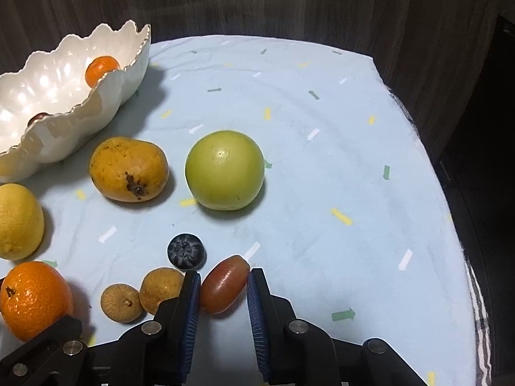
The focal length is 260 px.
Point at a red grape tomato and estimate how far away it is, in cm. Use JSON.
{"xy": [224, 290], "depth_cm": 11.2}
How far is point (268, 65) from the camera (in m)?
0.273
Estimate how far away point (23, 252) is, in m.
0.146
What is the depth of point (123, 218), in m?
0.172
